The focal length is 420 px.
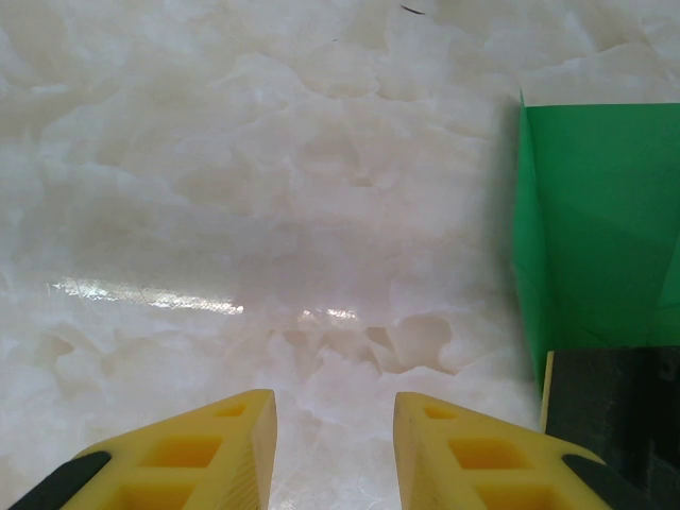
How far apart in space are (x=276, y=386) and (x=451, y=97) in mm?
157

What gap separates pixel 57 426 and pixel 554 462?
0.598ft

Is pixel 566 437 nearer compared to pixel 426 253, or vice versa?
pixel 566 437

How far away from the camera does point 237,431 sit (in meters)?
0.07

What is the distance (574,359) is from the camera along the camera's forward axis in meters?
0.13

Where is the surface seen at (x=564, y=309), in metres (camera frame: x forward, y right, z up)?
(0.203, 0.113, -0.025)

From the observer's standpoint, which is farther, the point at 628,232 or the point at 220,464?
the point at 628,232

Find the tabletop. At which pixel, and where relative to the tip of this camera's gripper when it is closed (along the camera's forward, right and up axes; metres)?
(213,159), offset (0.089, -0.053, 0.078)

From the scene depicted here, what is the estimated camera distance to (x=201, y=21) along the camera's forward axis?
0.19 metres

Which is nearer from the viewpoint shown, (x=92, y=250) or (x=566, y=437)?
(x=566, y=437)

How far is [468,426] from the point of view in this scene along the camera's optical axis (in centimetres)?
7.3

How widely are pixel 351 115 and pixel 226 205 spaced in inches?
2.78

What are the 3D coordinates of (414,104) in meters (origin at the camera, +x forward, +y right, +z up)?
(0.199, 0.039, 0.073)

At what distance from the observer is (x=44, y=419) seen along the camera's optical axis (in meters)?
0.17

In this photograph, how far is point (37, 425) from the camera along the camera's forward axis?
6.53 inches

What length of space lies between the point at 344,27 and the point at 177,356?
0.17 m

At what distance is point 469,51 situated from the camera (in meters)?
0.20

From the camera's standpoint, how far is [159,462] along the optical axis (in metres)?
0.07
